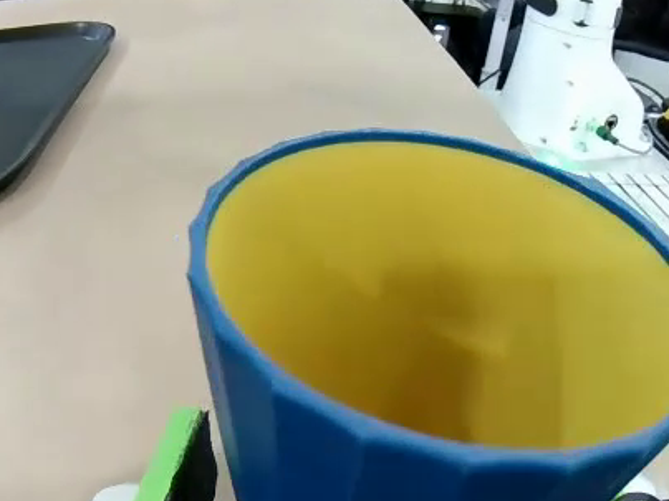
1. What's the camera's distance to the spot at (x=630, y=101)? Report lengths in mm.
That's 701 millimeters.
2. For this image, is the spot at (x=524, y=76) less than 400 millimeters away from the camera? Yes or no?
no
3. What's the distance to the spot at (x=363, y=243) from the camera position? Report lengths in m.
The depth is 0.124 meters.
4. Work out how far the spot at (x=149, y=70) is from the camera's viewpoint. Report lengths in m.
Somewhere near 0.463 meters.
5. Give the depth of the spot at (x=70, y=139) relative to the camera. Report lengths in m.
0.357 meters from the camera.
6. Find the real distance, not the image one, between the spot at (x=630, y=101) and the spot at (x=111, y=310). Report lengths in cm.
Roughly 70.0 centimeters in a straight line.
